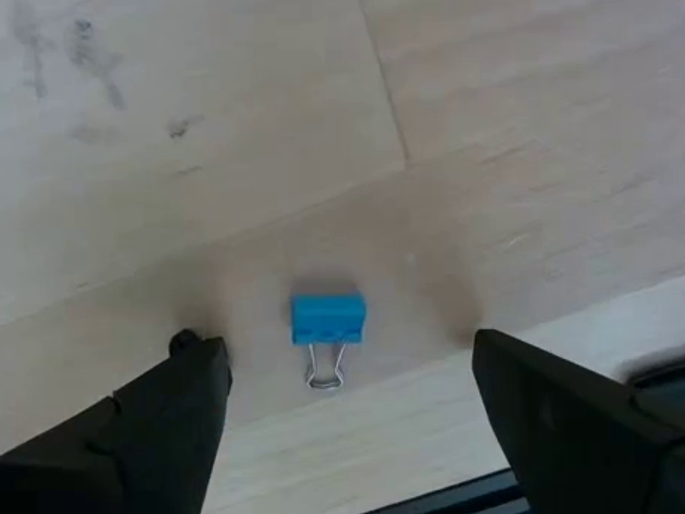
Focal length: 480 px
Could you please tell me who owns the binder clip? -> The photo can't tell us that.
How far away from the viewer does the point at (x=70, y=149) sit (millimetres)? -> 87 millimeters
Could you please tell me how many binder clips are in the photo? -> One binder clip.
How far is the point at (x=563, y=394) from where the picture was taken (millimetres)? -> 77 millimeters
Estimate depth: the tiny blue clip seen at (x=328, y=321). Answer in millimetres. -> 103 millimeters
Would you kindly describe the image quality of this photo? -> The image is slightly soft and low in resolution, but the main object is still easy to make out.
how far apart the tiny blue clip seen at (x=328, y=321) and the point at (x=532, y=37)
Answer in millimetres. -> 67 millimeters
